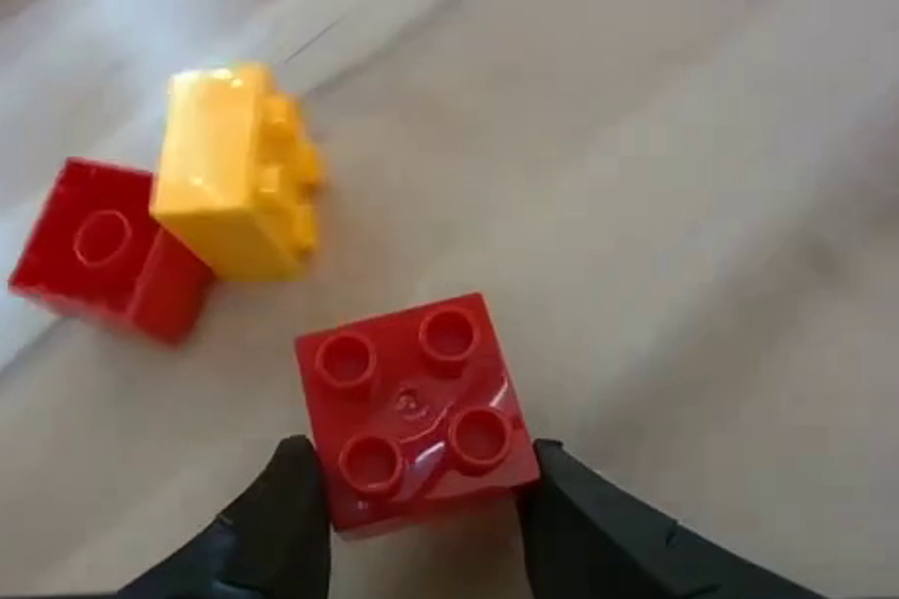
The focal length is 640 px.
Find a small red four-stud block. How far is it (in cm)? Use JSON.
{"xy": [416, 410], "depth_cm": 9.5}
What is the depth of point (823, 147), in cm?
12.8
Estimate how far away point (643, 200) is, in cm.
13.2
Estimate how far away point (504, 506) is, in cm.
12.1
